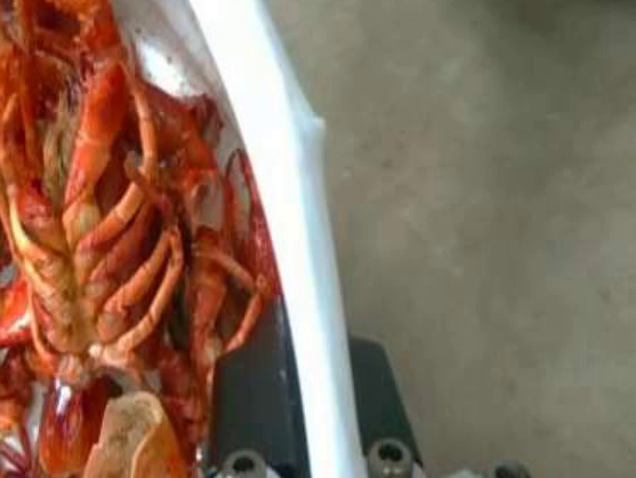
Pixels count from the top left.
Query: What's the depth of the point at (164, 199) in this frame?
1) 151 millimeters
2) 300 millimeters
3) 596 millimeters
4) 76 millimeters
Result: 1
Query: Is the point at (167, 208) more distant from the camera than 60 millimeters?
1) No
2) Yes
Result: 2
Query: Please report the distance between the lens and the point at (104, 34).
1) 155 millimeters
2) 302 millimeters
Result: 1
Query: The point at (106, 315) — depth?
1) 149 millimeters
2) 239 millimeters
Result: 1
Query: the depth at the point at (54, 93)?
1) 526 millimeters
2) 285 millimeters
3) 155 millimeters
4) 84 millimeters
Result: 3
